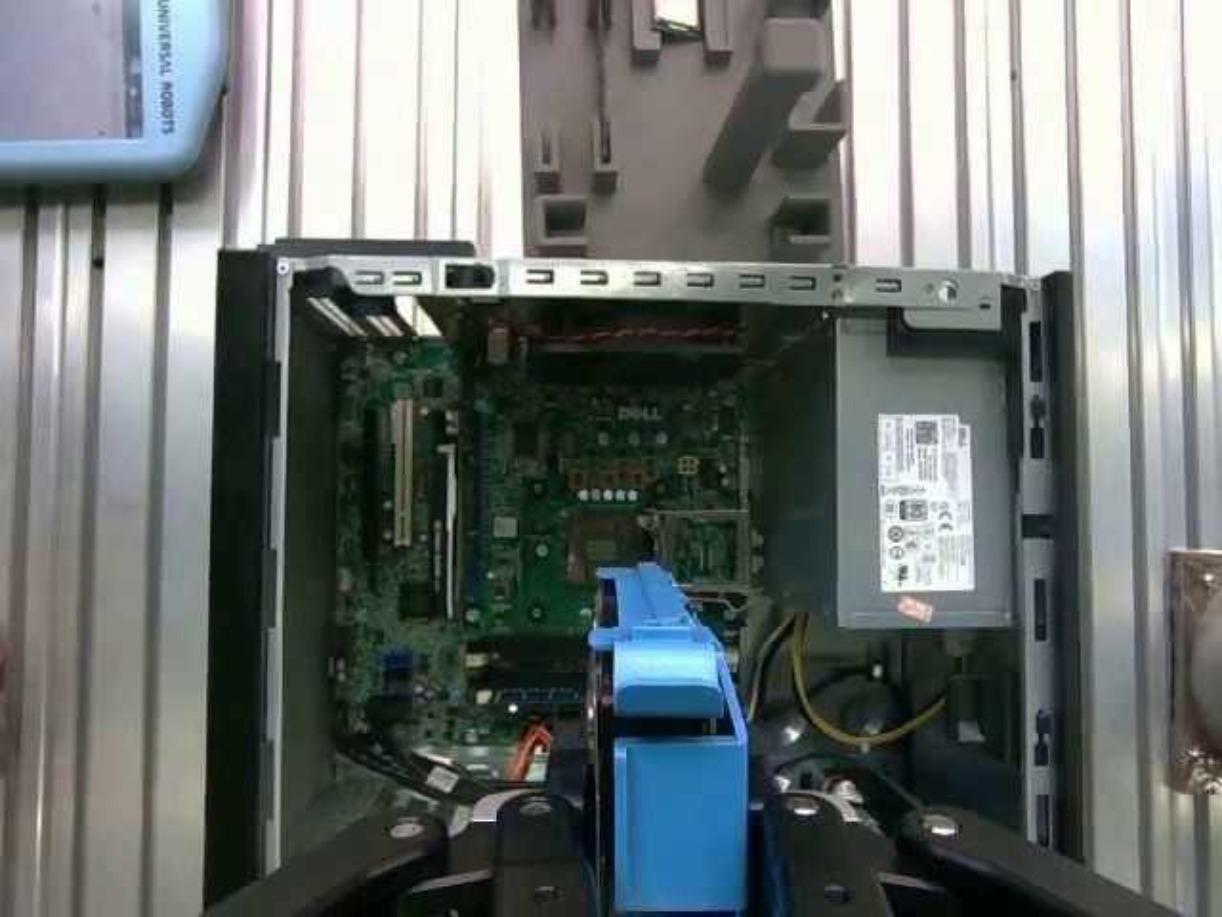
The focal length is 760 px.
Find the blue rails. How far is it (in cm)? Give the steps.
Pixel: (669, 767)
Endpoints: (596, 740), (747, 740)
Size in pixels = 747 − 596 = 151 px
True size ≈ 2.5 cm
Depth = focal length × true size ÷ size in pixels = 760 × 2.5 ÷ 151 = 12.6 cm
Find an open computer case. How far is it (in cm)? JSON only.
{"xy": [251, 575], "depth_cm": 29.5}
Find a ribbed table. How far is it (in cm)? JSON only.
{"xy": [1127, 383], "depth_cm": 51.1}
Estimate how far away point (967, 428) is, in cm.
33.4
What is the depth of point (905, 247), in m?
0.504
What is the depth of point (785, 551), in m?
0.402
